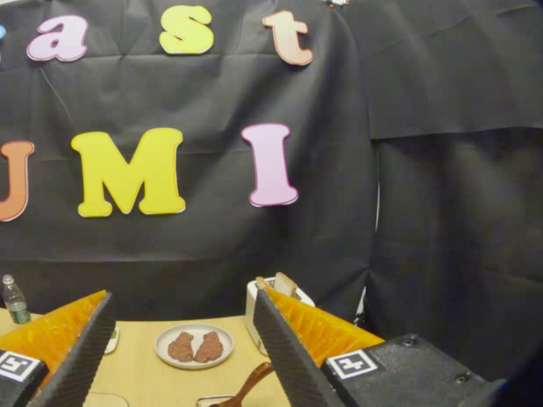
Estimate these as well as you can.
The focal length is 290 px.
extra camera distance the surface at (318, 181) compared to the surface at (138, 110)	244 mm
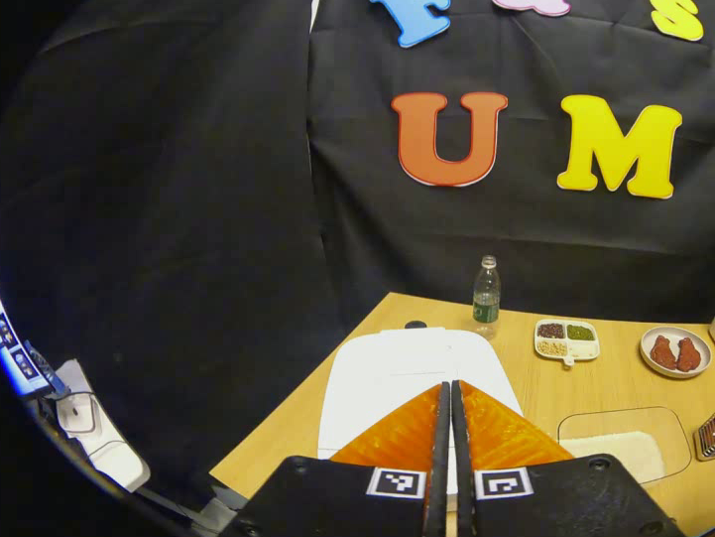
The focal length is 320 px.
extra camera distance the surface at (414, 169) compared to the surface at (582, 390)	379 mm
